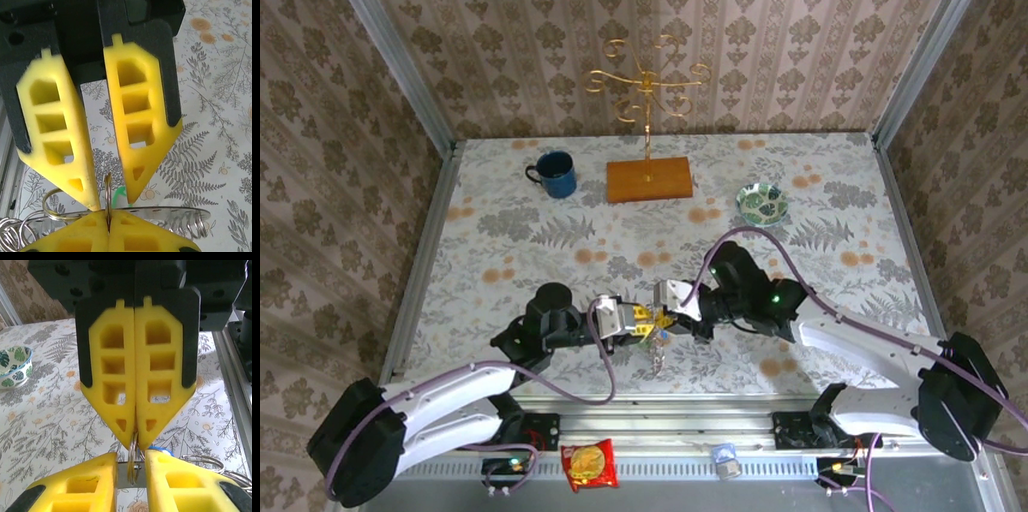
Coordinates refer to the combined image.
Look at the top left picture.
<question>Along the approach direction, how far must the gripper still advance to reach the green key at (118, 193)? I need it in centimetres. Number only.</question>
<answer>13.4</answer>
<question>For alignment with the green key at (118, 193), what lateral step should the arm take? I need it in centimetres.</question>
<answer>right 1.5</answer>
